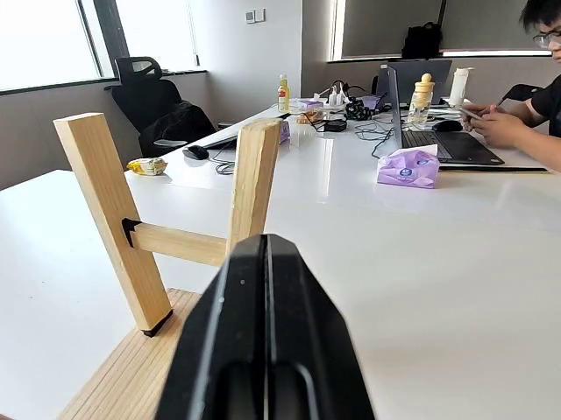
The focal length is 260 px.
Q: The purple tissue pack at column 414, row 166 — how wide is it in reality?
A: The purple tissue pack at column 414, row 166: about 0.083 metres.
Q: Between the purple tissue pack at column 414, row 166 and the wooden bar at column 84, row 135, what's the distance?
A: Estimated: 0.604 metres.
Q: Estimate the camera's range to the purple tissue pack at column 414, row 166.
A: About 0.591 metres from the camera.
